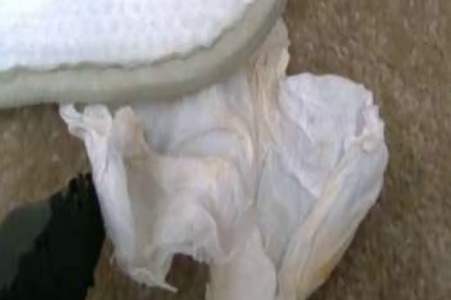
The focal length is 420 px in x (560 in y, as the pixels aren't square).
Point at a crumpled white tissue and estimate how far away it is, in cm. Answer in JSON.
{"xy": [248, 210], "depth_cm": 12.4}
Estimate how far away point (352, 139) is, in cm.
12.9
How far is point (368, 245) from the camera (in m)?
0.137
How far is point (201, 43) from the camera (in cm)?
11.8
